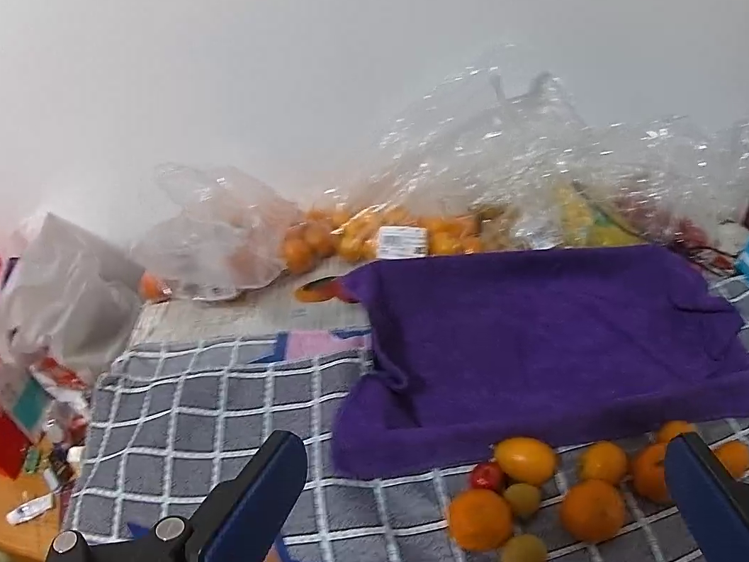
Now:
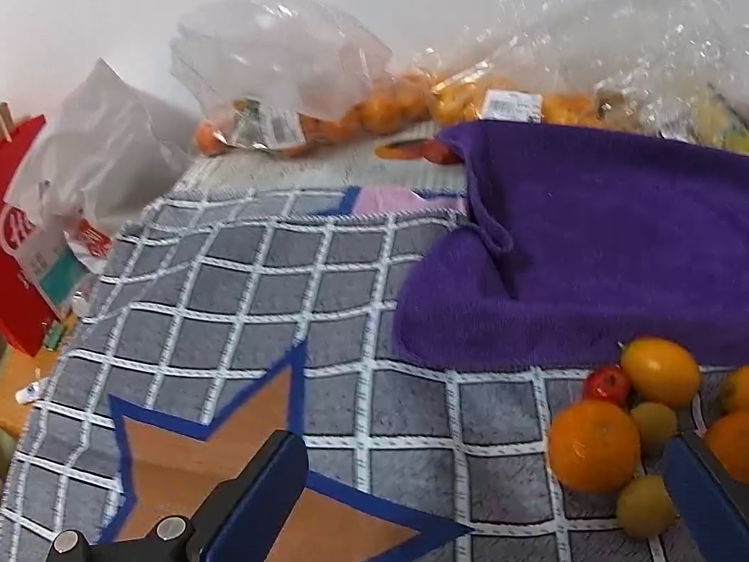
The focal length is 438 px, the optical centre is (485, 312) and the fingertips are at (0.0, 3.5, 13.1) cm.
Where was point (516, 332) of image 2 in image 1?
[418, 448]
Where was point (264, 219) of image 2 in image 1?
[218, 369]
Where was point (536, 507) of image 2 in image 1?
out of view
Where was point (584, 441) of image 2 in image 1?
[472, 517]
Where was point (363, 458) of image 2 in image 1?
[327, 547]
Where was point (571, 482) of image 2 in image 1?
[468, 545]
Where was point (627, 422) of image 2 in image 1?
[500, 501]
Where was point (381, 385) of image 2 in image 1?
[330, 496]
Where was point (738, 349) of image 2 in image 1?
[598, 426]
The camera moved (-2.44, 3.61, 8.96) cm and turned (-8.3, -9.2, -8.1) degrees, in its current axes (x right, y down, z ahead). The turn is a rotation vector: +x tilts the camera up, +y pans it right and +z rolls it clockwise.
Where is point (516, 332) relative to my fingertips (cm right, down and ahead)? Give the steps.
Same point in image 1: (418, 448)
Lens distortion: too large to triangulate
Depth ≈ 20.4 cm
Right of the camera = (x − centre x) × depth ÷ focal length = (516 − 485) × 20.4 ÷ 438 = 1.4 cm
Down from the camera = (y − centre y) × depth ÷ focal length = (332 − 312) × 20.4 ÷ 438 = 0.9 cm
From the fingertips = (right, down, depth) − fingertips = (1.4, 0.9, 20.4) − (0.0, 3.5, 13.1) = (1.4, -2.6, 7.3) cm
Between the fingers? no
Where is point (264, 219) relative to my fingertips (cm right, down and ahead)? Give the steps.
Same point in image 1: (218, 369)
Lens distortion: too large to triangulate
Depth ≈ 27.5 cm
Right of the camera ≈ -15.6 cm
Down from the camera ≈ -6.5 cm
From the fingertips = (right, down, depth) − fingertips = (-15.6, -6.5, 27.5) − (0.0, 3.5, 13.1) = (-15.6, -10.0, 14.4) cm
Between the fingers? no
